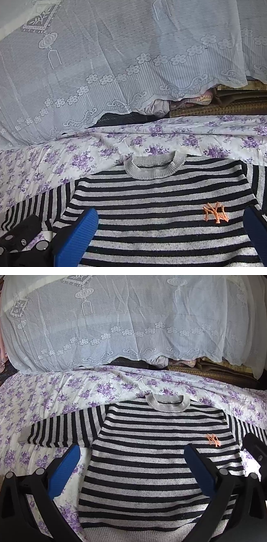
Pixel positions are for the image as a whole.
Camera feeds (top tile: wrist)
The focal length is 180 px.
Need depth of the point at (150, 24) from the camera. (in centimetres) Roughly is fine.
54 cm

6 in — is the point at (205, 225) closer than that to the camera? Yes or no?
no

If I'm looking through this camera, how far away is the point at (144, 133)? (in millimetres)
560 mm

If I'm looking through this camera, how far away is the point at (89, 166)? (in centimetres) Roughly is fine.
53 cm

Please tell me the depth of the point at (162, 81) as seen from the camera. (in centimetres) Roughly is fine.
62 cm

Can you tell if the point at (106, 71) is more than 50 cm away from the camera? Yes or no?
yes

